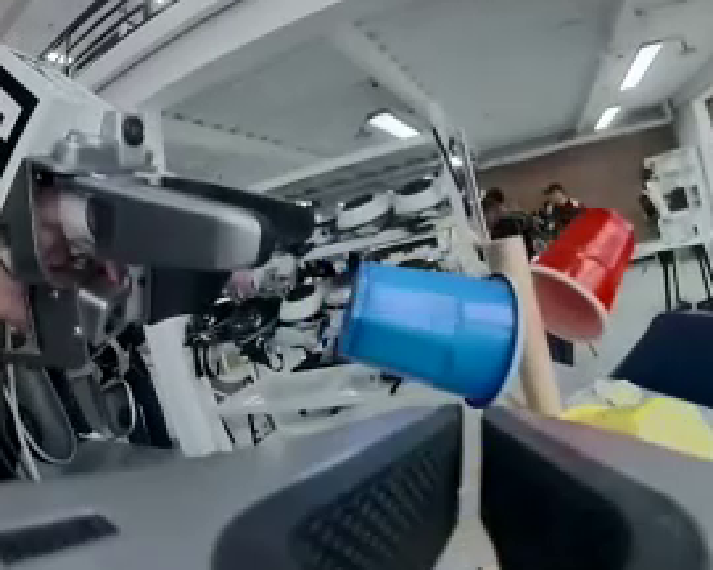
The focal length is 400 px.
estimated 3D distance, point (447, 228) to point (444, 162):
0.32 meters
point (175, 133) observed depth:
3.57 meters
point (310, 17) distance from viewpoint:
1.86 meters
